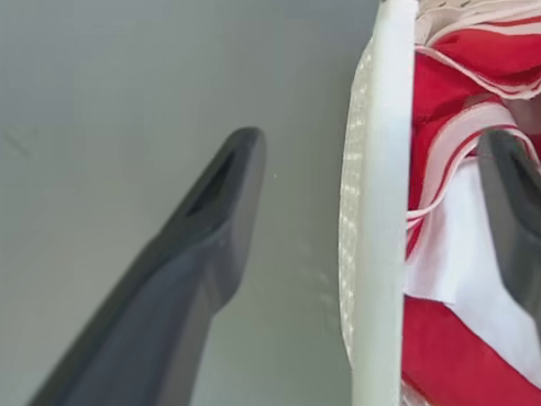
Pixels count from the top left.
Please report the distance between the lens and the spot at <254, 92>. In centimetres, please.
Approx. 28 cm
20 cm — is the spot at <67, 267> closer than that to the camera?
Nope
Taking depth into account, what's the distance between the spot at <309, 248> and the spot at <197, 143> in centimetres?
Approx. 8 cm
